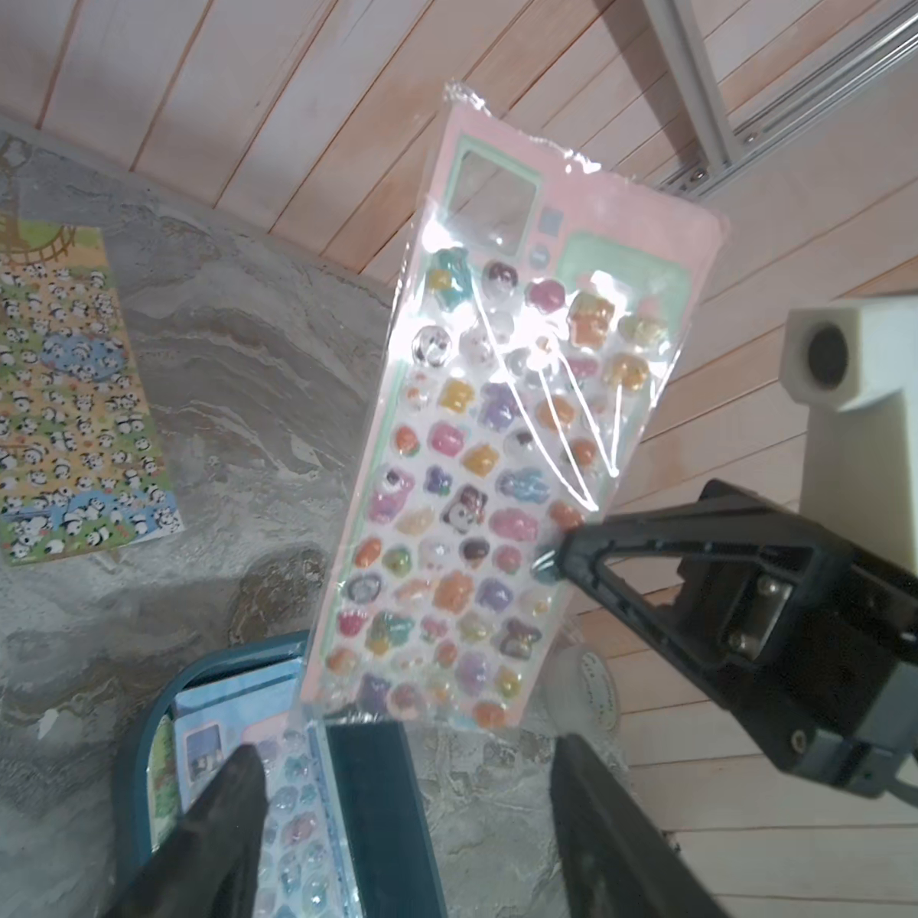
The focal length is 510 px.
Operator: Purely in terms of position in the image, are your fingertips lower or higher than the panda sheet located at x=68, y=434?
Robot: The fingertips are lower in the image.
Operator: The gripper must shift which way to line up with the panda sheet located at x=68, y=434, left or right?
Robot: Left, as far as I can tell.
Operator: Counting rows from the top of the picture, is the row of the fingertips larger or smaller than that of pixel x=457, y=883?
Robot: The row number is smaller for the fingertips.
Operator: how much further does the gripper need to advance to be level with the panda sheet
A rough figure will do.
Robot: The panda sheet is 23 cm ahead.
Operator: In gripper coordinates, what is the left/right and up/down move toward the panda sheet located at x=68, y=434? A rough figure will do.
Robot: Move the gripper 21 cm left and 4 cm down.
